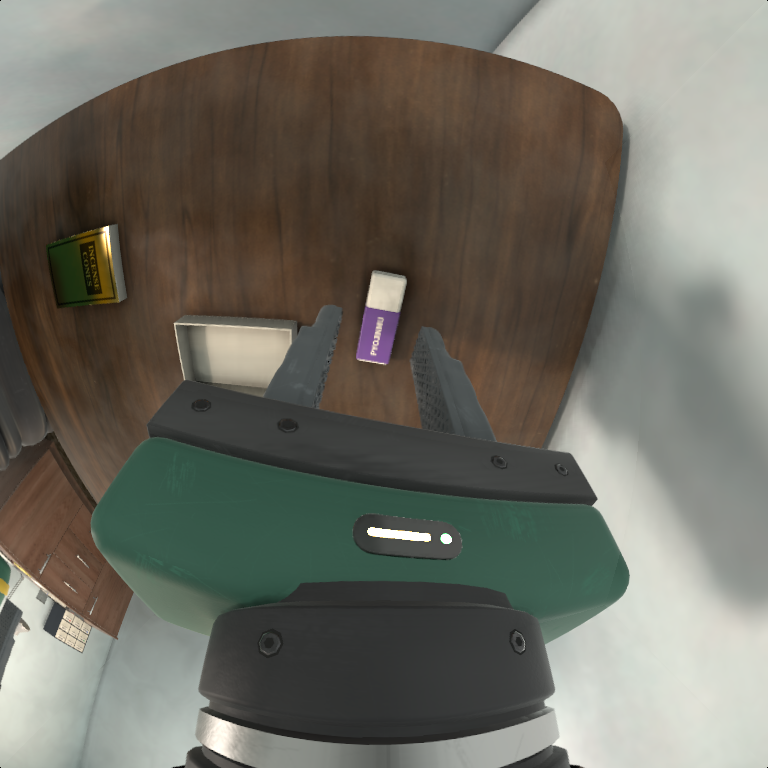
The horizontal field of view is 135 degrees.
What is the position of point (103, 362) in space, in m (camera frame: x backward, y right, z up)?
(-0.232, -0.269, 0.021)

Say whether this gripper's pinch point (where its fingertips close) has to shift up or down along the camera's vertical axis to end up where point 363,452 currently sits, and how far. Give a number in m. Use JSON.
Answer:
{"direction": "down", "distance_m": 0.042}

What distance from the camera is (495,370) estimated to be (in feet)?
0.794

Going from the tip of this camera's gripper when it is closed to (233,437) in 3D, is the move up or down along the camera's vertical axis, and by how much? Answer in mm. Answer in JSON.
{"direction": "down", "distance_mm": 38}

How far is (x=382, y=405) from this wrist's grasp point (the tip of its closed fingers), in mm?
86

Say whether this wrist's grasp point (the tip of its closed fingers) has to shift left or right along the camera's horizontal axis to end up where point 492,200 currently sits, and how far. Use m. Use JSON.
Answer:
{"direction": "right", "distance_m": 0.073}

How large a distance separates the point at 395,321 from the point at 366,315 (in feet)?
0.063

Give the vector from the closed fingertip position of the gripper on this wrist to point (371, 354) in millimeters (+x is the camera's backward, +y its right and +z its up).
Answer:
(-38, -5, -7)

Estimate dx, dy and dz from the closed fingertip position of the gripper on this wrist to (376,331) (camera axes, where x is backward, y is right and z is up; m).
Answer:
(-0.029, -0.001, 0.007)

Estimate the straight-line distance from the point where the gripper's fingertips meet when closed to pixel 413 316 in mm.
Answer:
47

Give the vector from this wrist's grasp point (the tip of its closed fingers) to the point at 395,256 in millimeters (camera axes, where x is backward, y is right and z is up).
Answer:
(-15, 11, 54)

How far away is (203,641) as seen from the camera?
2.110 m

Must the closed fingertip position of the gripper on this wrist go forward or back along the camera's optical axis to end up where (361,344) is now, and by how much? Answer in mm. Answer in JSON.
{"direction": "forward", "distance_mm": 34}

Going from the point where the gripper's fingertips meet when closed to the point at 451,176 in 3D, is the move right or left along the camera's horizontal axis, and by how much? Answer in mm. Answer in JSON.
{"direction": "right", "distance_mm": 45}

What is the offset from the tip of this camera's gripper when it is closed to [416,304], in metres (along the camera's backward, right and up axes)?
(-0.032, 0.025, 0.026)

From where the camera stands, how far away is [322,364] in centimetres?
11.7

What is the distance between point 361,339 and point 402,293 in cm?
4.1

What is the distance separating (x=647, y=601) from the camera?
132 mm

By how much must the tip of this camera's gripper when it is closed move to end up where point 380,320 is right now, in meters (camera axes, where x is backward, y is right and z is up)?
(-0.025, 0.001, 0.014)

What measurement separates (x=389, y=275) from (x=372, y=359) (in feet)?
0.193
